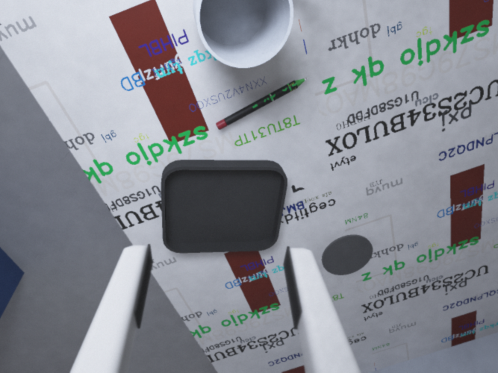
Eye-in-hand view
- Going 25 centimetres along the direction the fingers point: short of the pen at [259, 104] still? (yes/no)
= Yes
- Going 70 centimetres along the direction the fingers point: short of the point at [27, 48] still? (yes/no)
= No
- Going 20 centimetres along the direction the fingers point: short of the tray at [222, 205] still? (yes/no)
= Yes
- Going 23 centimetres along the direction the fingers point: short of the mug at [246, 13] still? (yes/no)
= Yes
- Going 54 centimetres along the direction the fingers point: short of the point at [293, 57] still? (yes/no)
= No
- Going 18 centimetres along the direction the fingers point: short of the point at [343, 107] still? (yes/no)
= Yes
